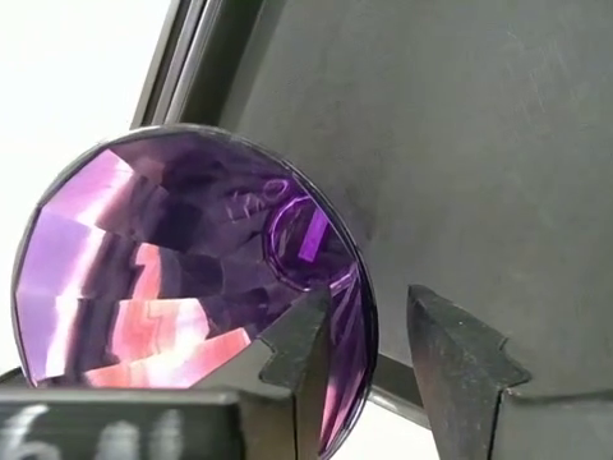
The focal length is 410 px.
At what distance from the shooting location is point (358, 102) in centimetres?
23.1

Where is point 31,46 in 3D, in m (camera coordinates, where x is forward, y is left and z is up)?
(0.276, 0.175, 0.117)

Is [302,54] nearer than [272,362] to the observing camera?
No

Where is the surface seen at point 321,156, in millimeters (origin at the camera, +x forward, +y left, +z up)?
(238, -9, 42)

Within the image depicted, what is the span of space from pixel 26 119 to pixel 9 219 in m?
0.070

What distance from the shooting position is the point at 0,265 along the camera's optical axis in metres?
0.304

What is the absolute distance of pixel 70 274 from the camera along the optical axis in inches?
4.53

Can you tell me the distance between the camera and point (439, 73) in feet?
0.722

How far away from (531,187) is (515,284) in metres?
0.054

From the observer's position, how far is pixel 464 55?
0.217 metres

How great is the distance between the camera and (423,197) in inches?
8.97

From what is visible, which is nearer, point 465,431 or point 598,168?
point 465,431

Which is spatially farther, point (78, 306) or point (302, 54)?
point (302, 54)

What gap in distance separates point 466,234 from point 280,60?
0.145 m

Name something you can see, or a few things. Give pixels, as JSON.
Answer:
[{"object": "purple cup", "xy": [180, 281]}]

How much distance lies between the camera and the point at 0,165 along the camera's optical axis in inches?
11.54

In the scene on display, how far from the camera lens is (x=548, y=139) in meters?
0.211

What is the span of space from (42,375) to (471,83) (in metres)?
0.223
